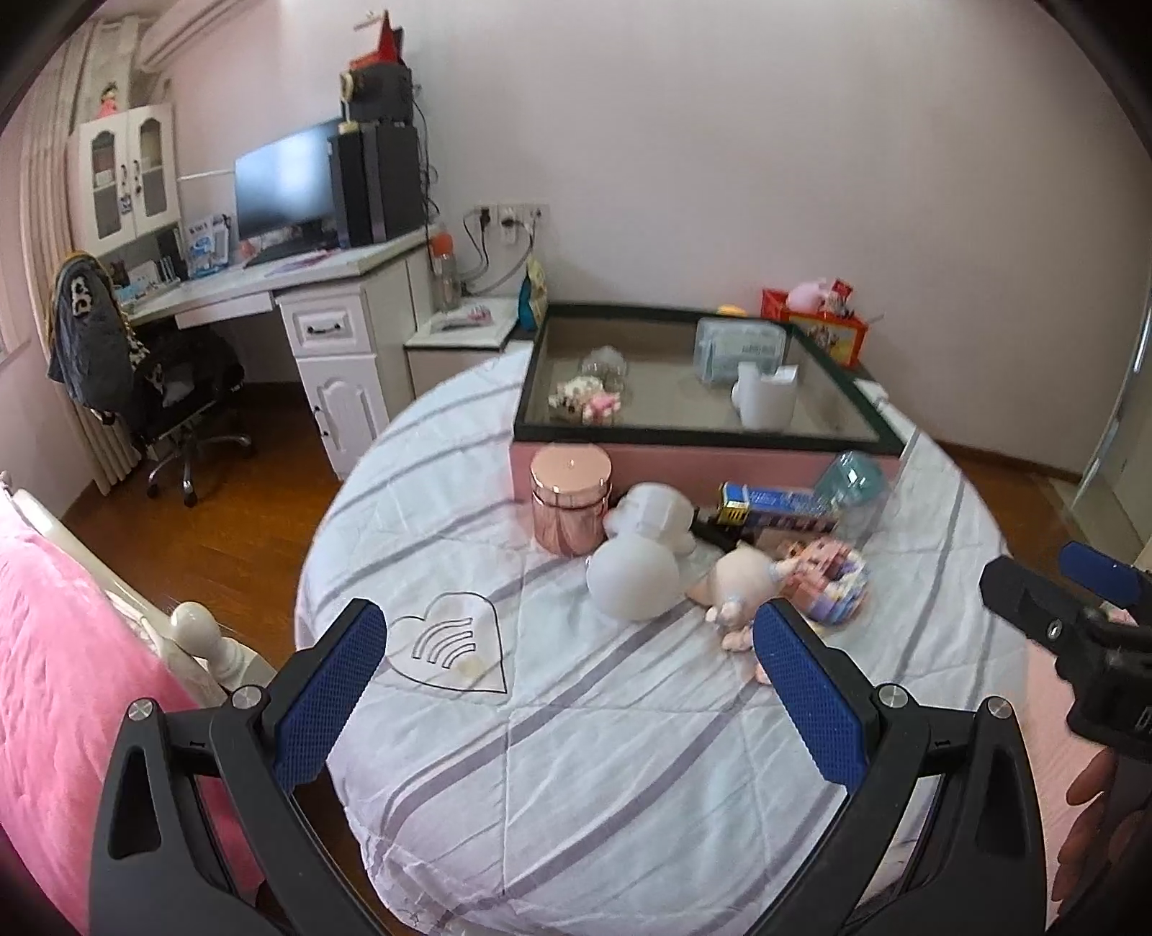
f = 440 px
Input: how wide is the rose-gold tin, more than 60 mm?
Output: No.
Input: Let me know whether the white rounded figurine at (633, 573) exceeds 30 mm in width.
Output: Yes.
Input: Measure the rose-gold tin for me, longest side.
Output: around 64 mm
